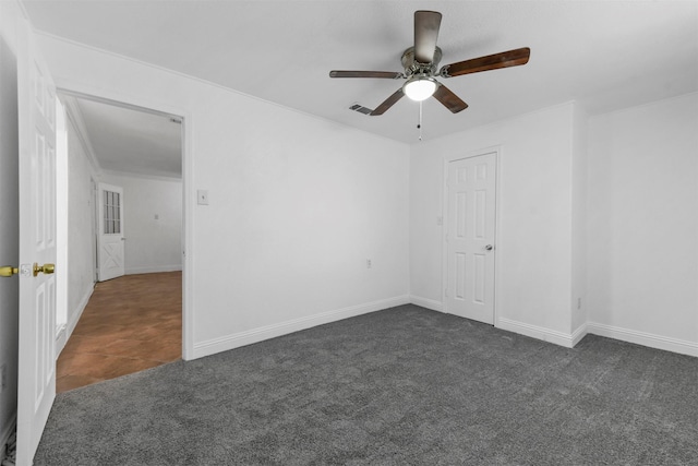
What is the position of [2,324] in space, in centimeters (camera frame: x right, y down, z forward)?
(-177, 47, 164)

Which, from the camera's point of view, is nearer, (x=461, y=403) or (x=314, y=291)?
(x=461, y=403)

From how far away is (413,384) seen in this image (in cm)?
233

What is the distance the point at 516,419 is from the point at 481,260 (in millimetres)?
2184

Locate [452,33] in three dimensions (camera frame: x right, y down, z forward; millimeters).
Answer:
(659, -1277, 2053)

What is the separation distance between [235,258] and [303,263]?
801mm

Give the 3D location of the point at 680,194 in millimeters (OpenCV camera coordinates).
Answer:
(3071, -354, 2977)

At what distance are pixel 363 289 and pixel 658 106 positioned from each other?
11.7ft

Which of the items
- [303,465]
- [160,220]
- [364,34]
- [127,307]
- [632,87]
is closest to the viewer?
[303,465]

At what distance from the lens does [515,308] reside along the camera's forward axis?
11.6ft

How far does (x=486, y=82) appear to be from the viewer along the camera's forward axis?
107 inches

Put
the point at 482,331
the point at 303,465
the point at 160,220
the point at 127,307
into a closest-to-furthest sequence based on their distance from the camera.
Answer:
the point at 303,465 < the point at 482,331 < the point at 127,307 < the point at 160,220

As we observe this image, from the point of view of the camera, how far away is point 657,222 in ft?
10.2

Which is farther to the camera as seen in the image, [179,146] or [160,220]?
[160,220]

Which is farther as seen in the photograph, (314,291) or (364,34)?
(314,291)

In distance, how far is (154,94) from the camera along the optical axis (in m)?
2.55

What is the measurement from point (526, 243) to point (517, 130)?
1245mm

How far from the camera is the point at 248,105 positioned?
3076 millimetres

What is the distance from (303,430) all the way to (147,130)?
4446mm

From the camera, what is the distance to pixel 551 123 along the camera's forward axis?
10.7ft

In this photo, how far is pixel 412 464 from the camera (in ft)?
5.11

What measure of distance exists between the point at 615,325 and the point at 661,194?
138 cm

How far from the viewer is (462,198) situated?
13.3 ft
